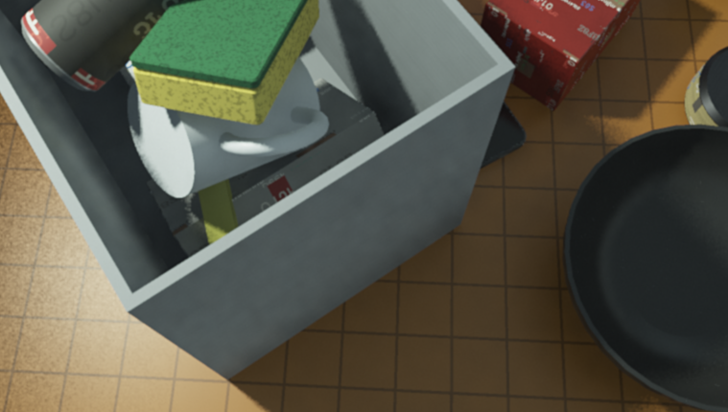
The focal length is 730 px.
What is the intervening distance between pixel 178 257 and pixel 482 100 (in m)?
0.28

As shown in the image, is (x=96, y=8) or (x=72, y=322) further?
(x=72, y=322)

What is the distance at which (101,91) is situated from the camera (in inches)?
22.81

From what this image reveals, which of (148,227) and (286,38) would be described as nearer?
(286,38)

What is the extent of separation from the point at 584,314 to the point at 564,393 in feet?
0.25

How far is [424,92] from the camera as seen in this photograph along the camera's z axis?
0.44m

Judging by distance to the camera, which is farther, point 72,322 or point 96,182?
point 72,322

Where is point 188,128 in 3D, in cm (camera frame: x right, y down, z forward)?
(-9.2, -4.1, 38.5)

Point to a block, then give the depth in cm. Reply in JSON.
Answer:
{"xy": [218, 210], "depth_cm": 44.5}

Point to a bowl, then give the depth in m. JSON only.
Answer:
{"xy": [671, 263], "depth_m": 0.524}

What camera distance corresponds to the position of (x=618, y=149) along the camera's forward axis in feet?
1.61

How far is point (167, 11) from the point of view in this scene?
1.261ft

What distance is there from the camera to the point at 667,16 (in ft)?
1.97

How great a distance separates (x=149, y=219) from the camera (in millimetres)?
541

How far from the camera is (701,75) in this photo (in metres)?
0.55

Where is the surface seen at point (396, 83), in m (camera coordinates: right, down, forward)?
(0.021, -0.078, 0.471)

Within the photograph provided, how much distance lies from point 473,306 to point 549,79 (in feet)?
0.58

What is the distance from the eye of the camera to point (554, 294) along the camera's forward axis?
52.1cm

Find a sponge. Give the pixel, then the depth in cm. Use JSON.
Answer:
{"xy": [227, 47], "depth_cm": 36.3}

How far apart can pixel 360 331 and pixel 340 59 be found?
0.20 meters
